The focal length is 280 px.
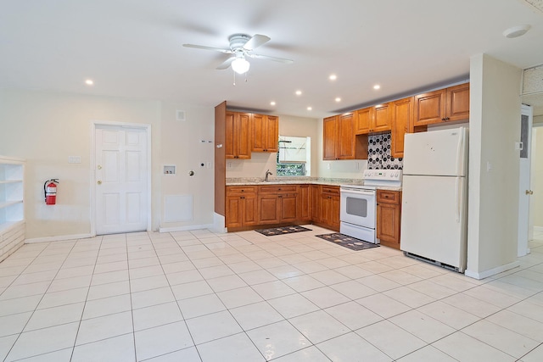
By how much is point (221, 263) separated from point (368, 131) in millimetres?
3378

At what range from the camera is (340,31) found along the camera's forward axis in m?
2.60

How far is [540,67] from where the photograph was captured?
332 cm

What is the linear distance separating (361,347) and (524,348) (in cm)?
113

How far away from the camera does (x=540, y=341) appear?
79.7 inches

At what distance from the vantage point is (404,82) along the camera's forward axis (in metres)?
4.06

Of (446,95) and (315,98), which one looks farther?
(315,98)

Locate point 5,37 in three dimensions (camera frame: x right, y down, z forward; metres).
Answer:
(-2.59, -1.40, 2.76)

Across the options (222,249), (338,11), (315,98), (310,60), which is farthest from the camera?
(315,98)

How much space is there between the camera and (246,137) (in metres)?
5.64

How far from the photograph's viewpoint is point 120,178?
5.20 m

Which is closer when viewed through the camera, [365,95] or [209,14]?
[209,14]

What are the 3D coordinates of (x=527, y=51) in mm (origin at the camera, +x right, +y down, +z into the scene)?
(2683, -1362, 2977)

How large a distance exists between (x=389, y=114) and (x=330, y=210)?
2059 millimetres

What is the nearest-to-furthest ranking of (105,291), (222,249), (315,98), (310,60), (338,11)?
(338,11) < (105,291) < (310,60) < (222,249) < (315,98)

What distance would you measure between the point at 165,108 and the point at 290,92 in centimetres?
242

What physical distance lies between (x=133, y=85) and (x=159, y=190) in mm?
1946

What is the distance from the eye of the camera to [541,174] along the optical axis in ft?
17.9

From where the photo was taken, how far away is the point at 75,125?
15.7 feet

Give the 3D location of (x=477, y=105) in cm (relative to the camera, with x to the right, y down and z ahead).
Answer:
(226, -83, 312)

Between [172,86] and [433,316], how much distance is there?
4.36 meters

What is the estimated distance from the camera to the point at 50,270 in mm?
3301

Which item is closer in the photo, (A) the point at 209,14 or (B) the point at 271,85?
(A) the point at 209,14
